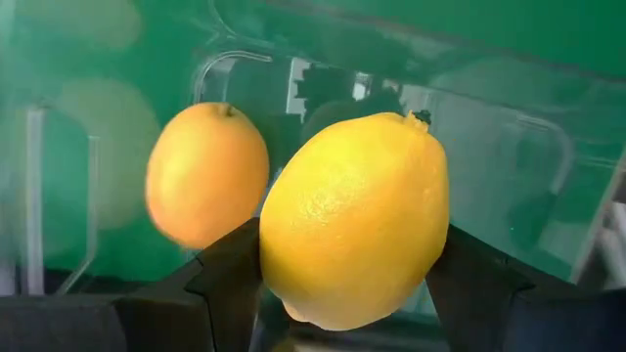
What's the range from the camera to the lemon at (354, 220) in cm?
7.5
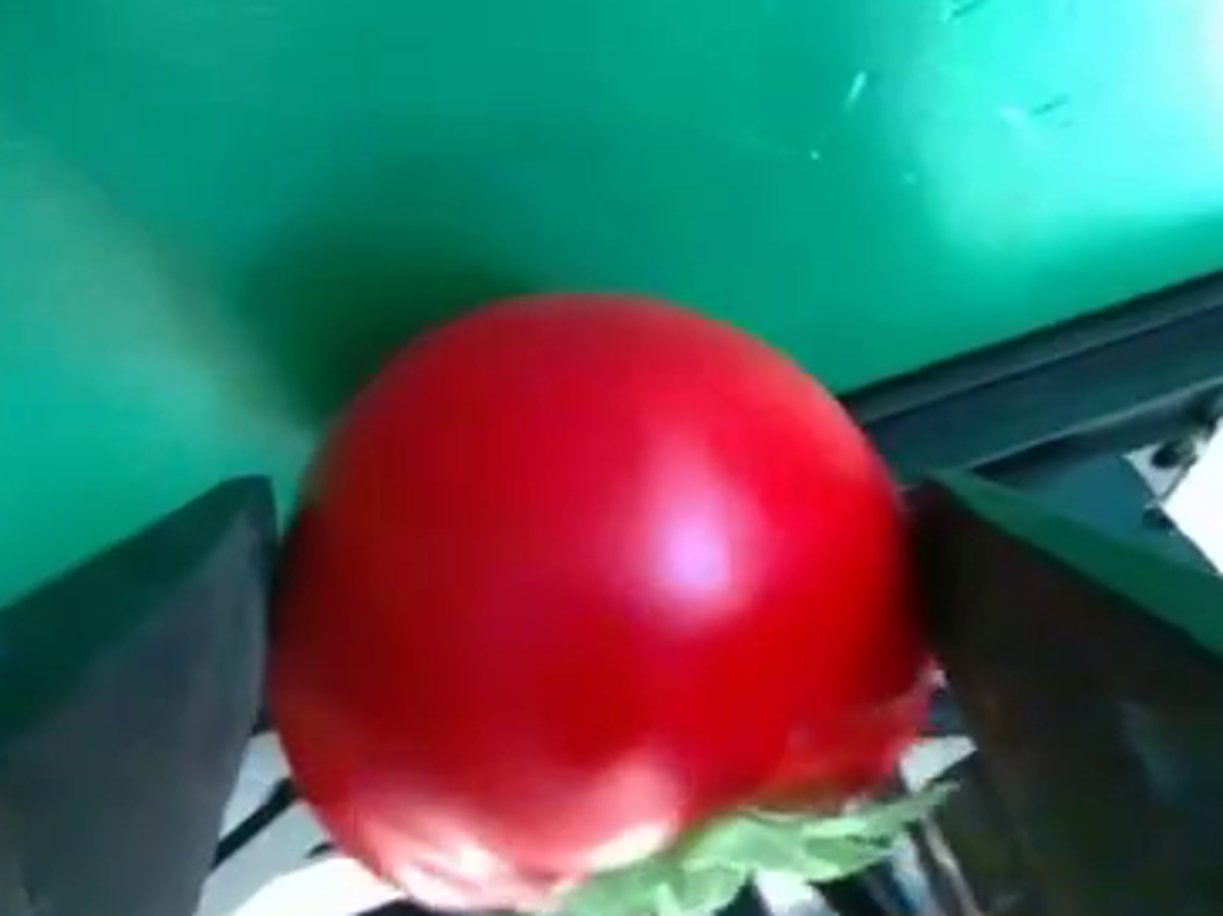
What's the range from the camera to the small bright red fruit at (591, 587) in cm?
8.8
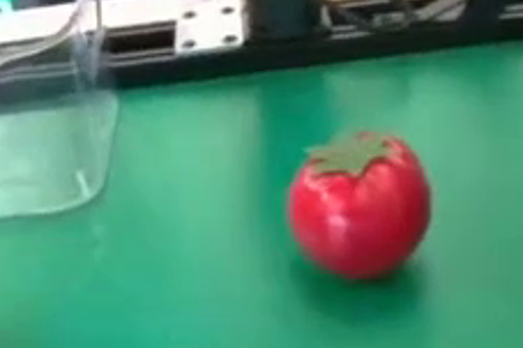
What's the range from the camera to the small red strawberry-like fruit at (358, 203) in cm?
33.2
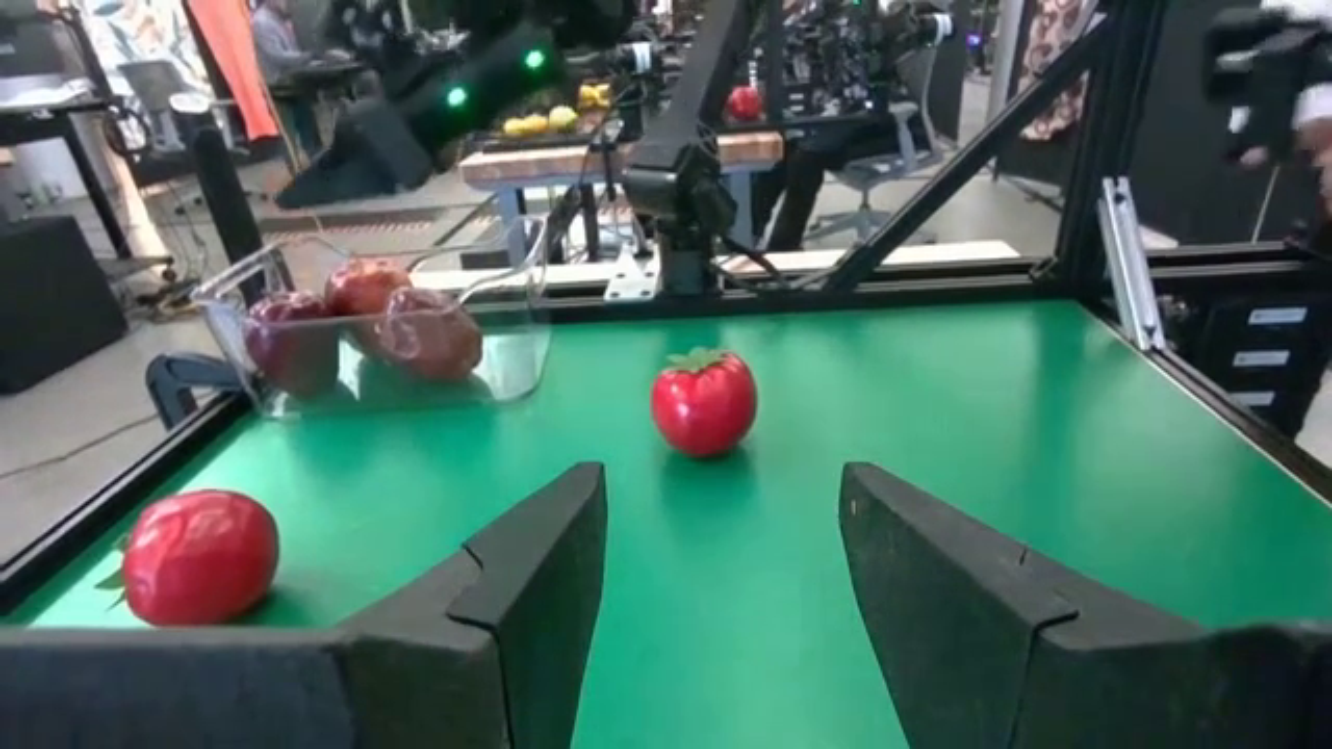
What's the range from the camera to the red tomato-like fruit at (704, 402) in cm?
41.4
